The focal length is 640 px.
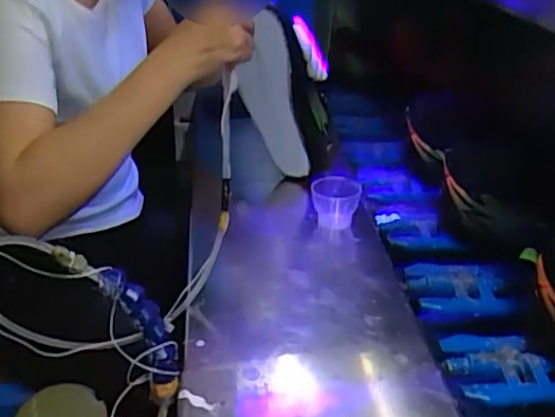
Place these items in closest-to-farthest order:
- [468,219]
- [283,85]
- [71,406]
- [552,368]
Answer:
[71,406], [552,368], [468,219], [283,85]

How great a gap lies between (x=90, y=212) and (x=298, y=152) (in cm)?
32.3

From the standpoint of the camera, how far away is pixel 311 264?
76.8 cm

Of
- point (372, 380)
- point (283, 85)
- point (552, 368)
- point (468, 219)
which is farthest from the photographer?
point (283, 85)

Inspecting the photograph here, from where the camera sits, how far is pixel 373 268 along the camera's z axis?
2.465ft

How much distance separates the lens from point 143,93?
634 millimetres

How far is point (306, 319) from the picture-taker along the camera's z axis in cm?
68.0

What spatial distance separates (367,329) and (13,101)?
42.4 centimetres

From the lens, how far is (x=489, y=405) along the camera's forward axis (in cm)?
62.1

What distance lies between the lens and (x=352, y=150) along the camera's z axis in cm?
119.6

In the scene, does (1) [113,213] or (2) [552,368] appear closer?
(2) [552,368]

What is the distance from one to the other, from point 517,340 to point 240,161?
1.513 feet

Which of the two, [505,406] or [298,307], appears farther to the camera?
[298,307]

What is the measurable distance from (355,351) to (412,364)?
0.06m

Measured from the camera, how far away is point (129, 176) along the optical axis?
0.95 meters

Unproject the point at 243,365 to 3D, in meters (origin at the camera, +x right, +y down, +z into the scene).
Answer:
(-0.032, 0.148, 0.604)

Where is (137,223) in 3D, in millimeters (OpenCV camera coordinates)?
(-207, 23, 949)

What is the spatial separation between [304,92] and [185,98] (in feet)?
1.19

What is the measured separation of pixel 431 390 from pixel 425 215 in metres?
0.39

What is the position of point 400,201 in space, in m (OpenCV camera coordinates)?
(0.192, -0.011, 1.001)

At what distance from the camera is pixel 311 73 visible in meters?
0.90

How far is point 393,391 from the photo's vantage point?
0.58 metres
